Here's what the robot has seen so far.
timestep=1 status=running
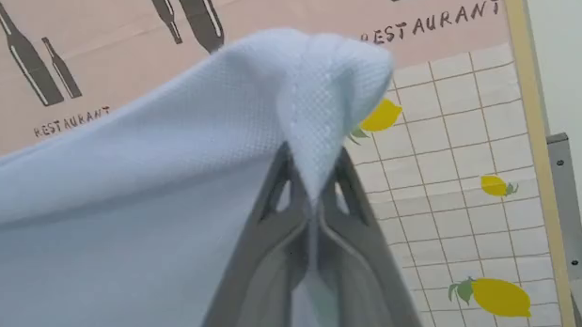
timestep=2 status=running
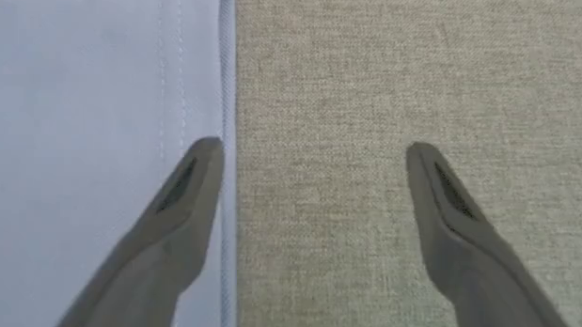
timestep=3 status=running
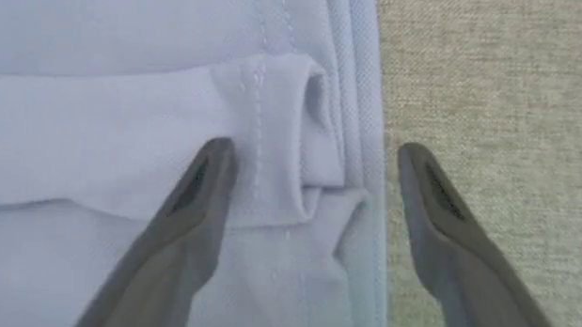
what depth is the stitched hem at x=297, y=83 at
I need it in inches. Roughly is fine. 4
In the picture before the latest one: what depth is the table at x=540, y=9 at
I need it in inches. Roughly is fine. 6
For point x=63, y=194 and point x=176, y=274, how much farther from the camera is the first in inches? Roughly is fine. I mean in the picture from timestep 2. 2
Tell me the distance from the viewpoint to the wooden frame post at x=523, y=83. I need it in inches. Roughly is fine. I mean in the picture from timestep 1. 22
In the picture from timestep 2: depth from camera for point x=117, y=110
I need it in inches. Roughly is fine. 6
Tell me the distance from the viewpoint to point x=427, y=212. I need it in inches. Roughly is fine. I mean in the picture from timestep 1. 28
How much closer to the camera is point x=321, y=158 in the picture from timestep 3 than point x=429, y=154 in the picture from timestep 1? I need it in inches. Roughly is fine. 21
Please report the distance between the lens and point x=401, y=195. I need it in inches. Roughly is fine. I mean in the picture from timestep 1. 27
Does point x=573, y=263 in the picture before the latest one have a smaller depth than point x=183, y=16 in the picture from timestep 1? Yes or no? yes
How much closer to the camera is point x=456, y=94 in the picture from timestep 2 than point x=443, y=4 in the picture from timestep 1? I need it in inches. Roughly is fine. 16
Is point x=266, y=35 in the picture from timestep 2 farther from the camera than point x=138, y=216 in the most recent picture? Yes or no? yes
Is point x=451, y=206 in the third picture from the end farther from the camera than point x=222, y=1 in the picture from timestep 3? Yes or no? yes
